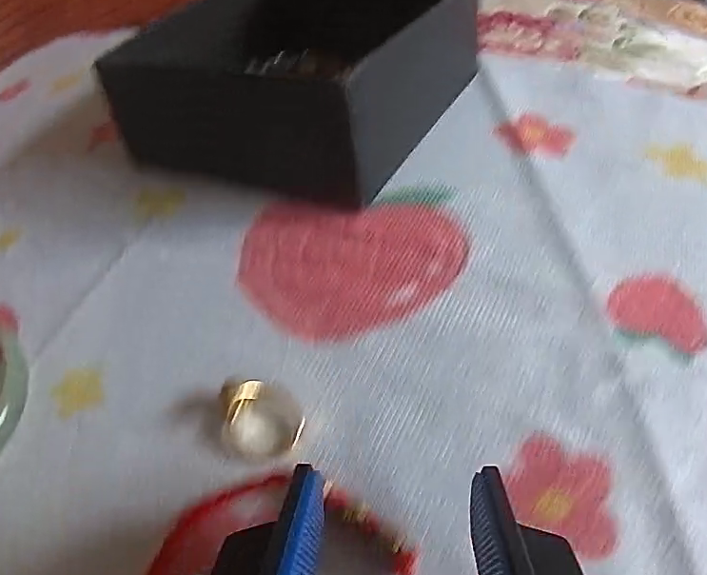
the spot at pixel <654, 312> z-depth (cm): 17
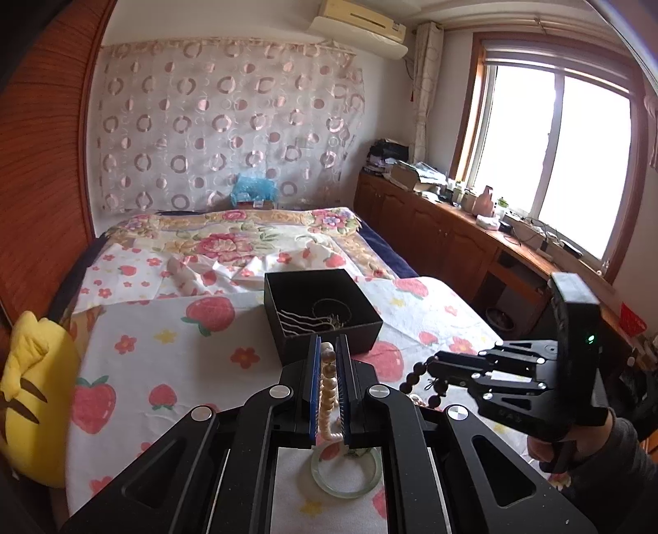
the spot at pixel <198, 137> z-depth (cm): 153
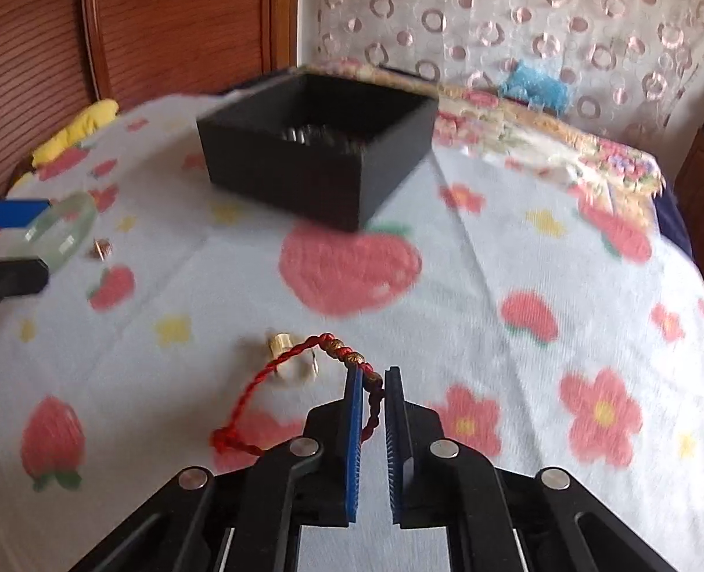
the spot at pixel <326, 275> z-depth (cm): 19
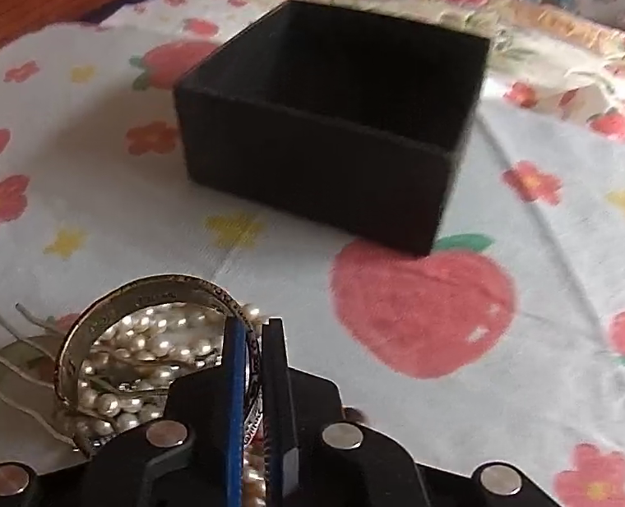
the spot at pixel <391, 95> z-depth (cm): 29
